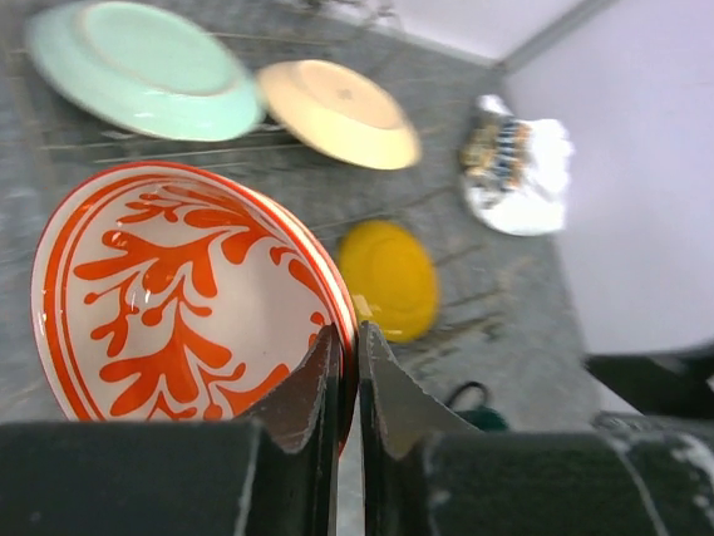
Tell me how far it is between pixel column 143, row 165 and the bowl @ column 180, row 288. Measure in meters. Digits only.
0.052

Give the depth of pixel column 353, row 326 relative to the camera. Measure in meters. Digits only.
0.130

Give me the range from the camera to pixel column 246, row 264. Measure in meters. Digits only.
0.173

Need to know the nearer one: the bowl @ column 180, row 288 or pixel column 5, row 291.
bowl @ column 180, row 288

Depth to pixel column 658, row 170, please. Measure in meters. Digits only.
0.782

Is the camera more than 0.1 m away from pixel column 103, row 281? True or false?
true

